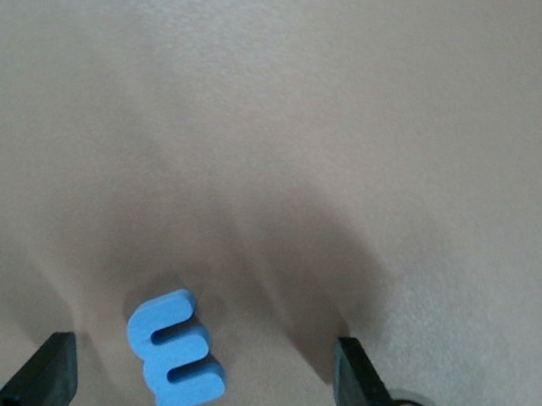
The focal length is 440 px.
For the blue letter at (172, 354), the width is 2.4cm.
